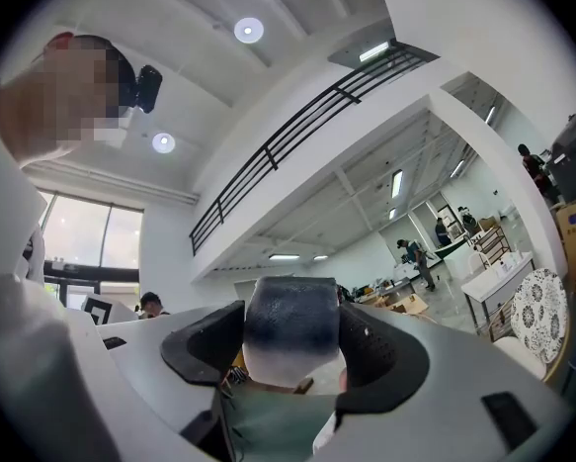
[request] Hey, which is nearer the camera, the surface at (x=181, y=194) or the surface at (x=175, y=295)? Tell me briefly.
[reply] The surface at (x=175, y=295), by the look of it.
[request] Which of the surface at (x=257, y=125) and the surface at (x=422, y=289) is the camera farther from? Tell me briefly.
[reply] The more distant is the surface at (x=422, y=289).
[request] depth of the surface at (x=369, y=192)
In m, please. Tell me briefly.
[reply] Estimated at 3.05 meters.
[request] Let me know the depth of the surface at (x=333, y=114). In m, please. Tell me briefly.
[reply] I'd estimate 1.73 meters.
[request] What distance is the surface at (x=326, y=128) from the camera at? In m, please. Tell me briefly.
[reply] Depth: 1.57 meters.
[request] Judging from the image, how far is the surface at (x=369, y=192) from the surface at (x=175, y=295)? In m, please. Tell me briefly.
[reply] 4.93 meters
